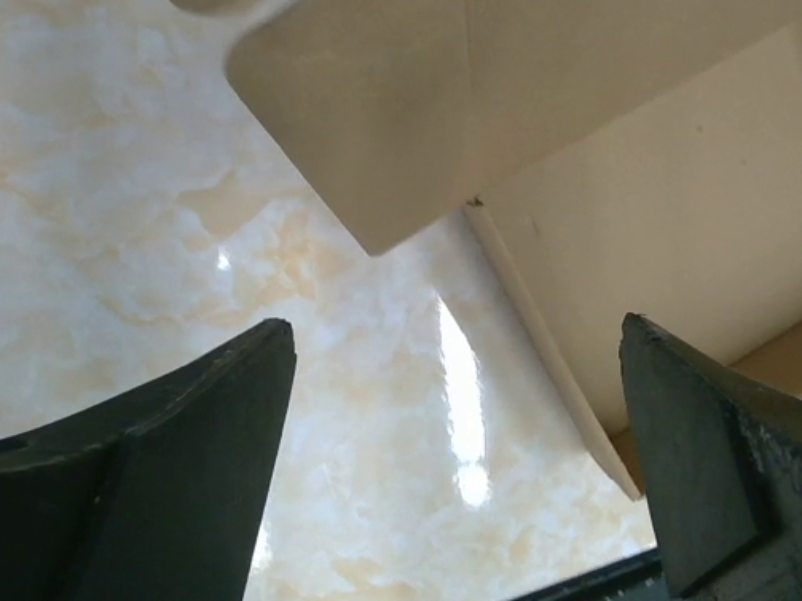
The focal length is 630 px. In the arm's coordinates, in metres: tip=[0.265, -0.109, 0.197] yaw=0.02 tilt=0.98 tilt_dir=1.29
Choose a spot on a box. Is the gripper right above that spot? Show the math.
Box: at (766, 208)
Where the gripper would land: (314, 306)
Gap right in the picture ≈ 0.267 m
Gap up in the picture ≈ 0.057 m
Picture right, in the arm's axes = (cos(yaw), sin(yaw)) = (cos(0.02), sin(0.02)) = (1.000, 0.020)
Picture up, in the arm's axes = (-sin(yaw), cos(yaw)) = (-0.020, 1.000)
Move = gap right * picture right + gap up * picture up = 0.267 * (1.000, 0.020) + 0.057 * (-0.020, 1.000) = (0.266, 0.062) m
Goal = tip + move = (0.265, -0.109) + (0.266, 0.062) = (0.531, -0.047) m
Length of the move = sqrt(0.266^2 + 0.062^2) = 0.273 m
Lined up (within 0.02 m)? 0.273 >= 0.02, so no
